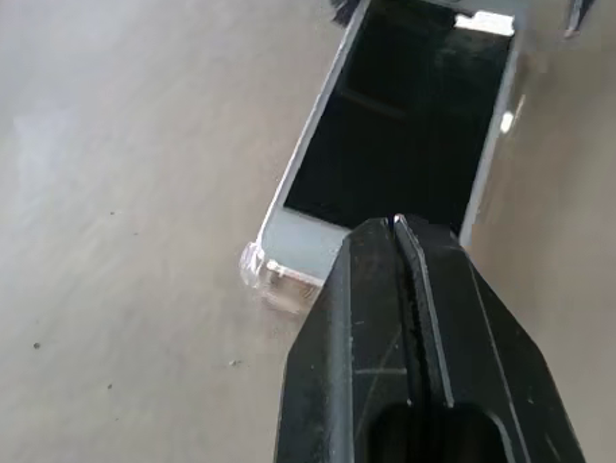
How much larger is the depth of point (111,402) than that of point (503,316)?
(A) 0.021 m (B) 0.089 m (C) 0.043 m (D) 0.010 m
B
